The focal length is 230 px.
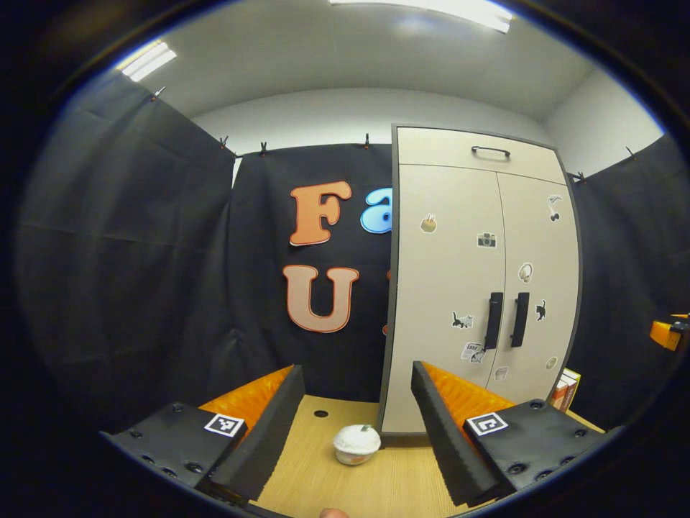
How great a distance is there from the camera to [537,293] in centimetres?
43.2

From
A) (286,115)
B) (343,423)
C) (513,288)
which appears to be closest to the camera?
(513,288)

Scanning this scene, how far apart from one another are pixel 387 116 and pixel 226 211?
70.01 inches

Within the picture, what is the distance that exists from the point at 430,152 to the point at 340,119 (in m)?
1.766

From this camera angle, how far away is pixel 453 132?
0.523m

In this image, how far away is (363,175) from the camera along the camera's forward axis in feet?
3.433

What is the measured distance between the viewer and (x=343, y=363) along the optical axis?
0.983 meters

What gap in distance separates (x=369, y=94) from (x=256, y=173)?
175.4 centimetres

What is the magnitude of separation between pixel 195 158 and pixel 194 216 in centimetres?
29.9

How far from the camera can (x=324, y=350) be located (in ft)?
3.289

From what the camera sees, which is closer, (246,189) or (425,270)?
(425,270)

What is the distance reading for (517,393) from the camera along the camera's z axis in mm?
407

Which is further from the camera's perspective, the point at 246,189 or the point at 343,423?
the point at 246,189

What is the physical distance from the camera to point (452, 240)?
0.494 meters

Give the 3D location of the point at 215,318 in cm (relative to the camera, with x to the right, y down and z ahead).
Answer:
(-57.1, 29.0, 86.2)

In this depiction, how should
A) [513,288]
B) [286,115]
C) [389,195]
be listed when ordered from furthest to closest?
[286,115] > [389,195] > [513,288]

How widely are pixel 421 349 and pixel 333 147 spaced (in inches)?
44.80

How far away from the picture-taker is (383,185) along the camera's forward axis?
1025 mm

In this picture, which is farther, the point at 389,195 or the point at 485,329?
the point at 389,195

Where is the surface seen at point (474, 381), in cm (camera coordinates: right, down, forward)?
(33.1, 36.0, 44.4)

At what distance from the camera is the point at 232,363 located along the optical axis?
89.3cm

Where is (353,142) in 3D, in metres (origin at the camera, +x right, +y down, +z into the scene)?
(0.038, -0.715, 1.102)

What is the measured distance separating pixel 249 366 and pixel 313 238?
807mm
